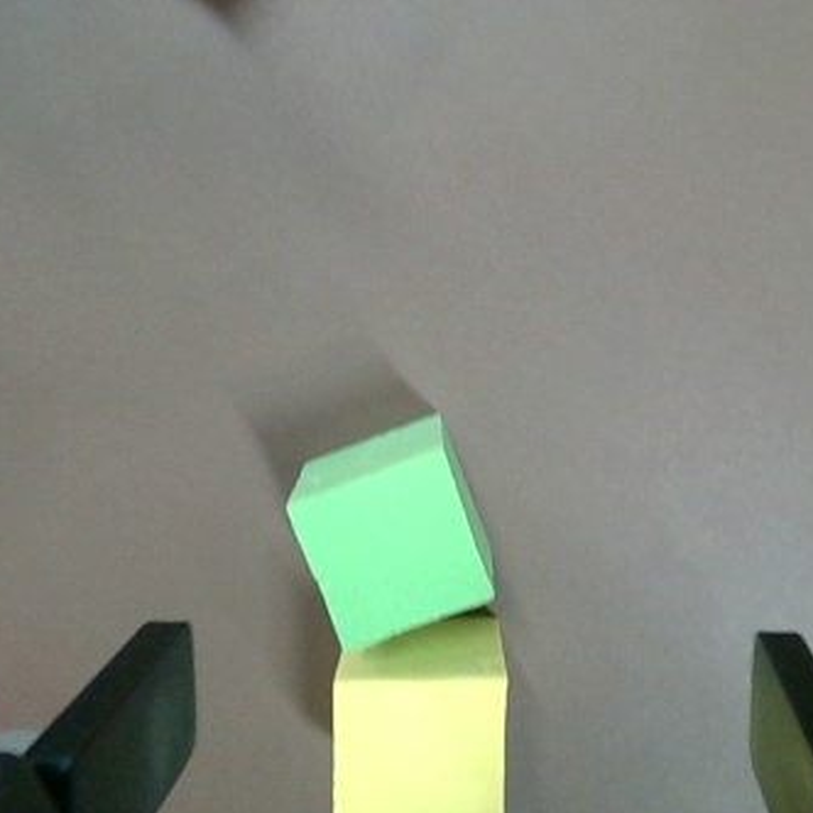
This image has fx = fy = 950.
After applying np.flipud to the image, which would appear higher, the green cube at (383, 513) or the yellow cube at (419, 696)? the yellow cube
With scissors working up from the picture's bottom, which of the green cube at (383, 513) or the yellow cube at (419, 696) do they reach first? the yellow cube
